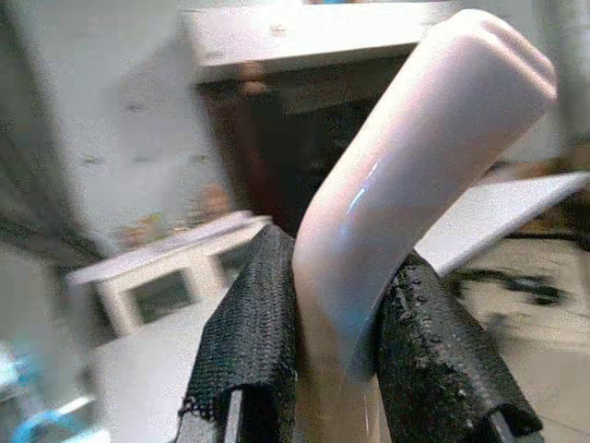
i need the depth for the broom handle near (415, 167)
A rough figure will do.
7 centimeters
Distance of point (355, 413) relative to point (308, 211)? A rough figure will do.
5 centimeters
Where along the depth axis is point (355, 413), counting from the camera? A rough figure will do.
8 centimeters
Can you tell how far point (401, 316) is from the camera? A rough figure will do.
6 centimeters
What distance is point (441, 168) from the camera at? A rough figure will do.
7 centimeters
